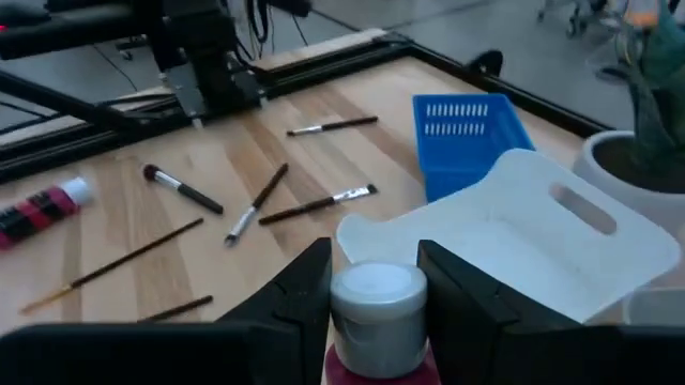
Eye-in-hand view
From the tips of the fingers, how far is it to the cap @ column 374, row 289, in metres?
Something like 0.024 m.
